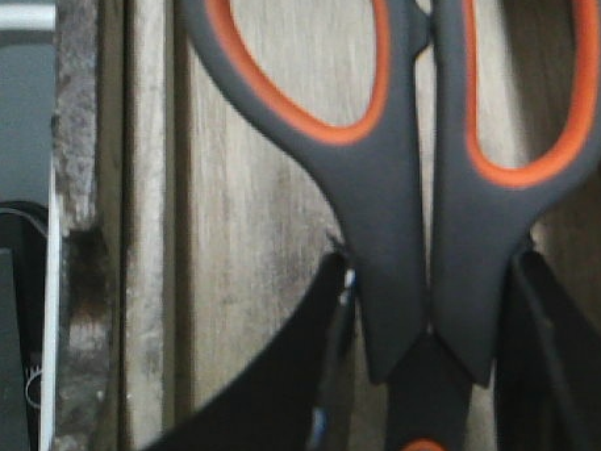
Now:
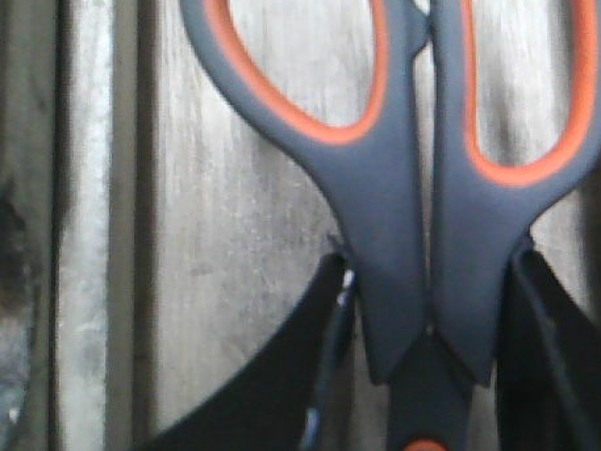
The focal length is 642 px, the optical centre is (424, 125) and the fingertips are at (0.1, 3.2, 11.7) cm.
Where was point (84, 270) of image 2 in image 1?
[146, 290]
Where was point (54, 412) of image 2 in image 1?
[123, 403]
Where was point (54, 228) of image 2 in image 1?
[122, 256]
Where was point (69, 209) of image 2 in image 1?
[133, 242]
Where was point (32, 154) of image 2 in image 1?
[111, 198]
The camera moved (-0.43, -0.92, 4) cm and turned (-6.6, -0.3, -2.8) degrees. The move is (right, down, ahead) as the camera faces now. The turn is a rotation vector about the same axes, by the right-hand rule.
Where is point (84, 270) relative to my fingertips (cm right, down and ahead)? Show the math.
Same point in image 1: (146, 290)
Lens distortion: small
Corrected for the turn = (146, 290) rotated by (6.6, 0.3, 2.8) degrees = (150, 200)
Shift in y = 200 - 270 = -70 px
Pixels from centre = 200 - 125 = 75 px
Depth = (focal length * move down - pixels from centre * move ahead) / shift = (642 * (-0.92) - 75 * 4) / (-70) = (-590.64 - 300) / (-70) = -890.64 / (-70) = 12.7 cm
Right of the camera = (x - centre x) * depth / focal length = (84 - 424) * 12.7 / 642 = -6.7 cm
Down from the camera = (y - centre y) * depth / focal length = (270 - 125) * 12.7 / 642 = 2.9 cm
Offset = (right, down, depth) - fingertips = (-6.7, 2.9, 12.7) - (0.1, 3.2, 11.7) = (-6.8, -0.3, 1.0) cm
Between the fingers? no
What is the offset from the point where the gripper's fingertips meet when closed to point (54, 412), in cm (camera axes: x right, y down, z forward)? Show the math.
Same point in image 1: (123, 403)
Lens distortion: small
Corrected for the turn = (123, 403) rotated by (6.6, 0.3, 2.8) degrees = (128, 304)
Shift in y = 304 - 412 = -108 px
Pixels from centre = 304 - 125 = 179 px
Depth = (focal length * move down - pixels from centre * move ahead) / shift = (642 * (-0.92) - 179 * 4) / (-108) = (-590.64 - 716) / (-108) = -1306.64 / (-108) = 12.1 cm
Right of the camera = (x - centre x) * depth / focal length = (54 - 424) * 12.1 / 642 = -7.0 cm
Down from the camera = (y - centre y) * depth / focal length = (412 - 125) * 12.1 / 642 = 5.4 cm
Offset = (right, down, depth) - fingertips = (-7.0, 5.4, 12.1) - (0.1, 3.2, 11.7) = (-7.1, 2.2, 0.4) cm
Between the fingers? no
